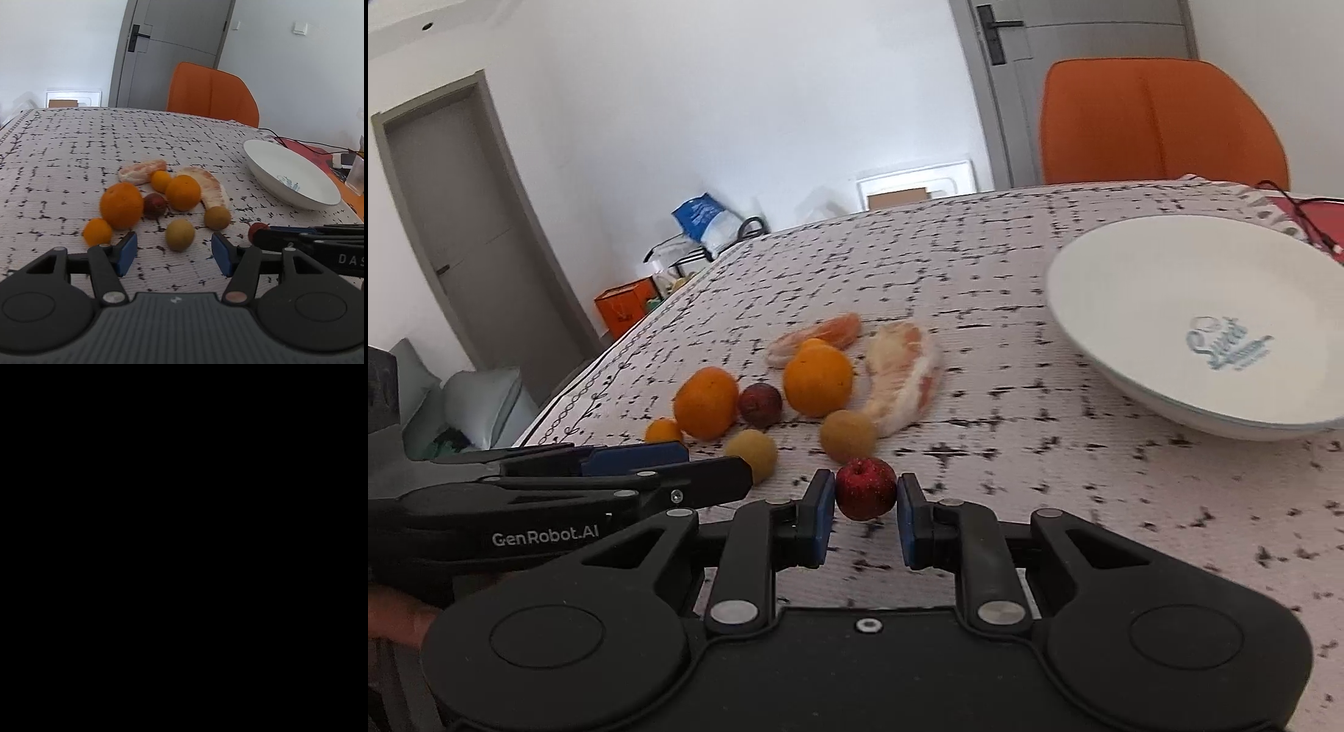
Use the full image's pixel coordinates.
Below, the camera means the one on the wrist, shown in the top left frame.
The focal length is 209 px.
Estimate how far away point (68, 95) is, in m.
1.38
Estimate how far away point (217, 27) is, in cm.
139.4
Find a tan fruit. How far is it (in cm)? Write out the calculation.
Position in the image: (180, 235)
Edge pixels: (180, 218), (180, 252)
Apparent size = 252 − 218 = 34 px
Real size ≈ 2.9 cm
Distance = focal length × real size / apparent size = 209 × 2.9 / 34 = 17.8 cm
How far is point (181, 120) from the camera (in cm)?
48.7
